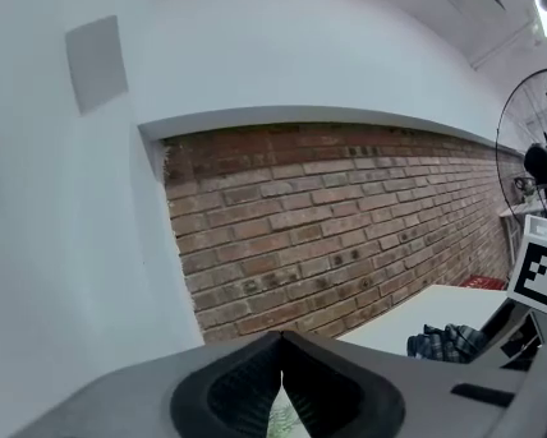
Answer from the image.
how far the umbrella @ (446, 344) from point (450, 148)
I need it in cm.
Roughly 149.8 centimetres in a straight line.
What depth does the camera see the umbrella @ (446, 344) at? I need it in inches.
The camera is 6.9 inches from the umbrella @ (446, 344).
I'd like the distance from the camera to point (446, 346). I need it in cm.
Around 17.4 centimetres.
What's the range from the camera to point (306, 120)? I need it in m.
0.681 metres from the camera.
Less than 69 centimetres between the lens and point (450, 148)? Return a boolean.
False
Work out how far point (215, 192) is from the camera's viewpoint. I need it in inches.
Looks like 24.3 inches.
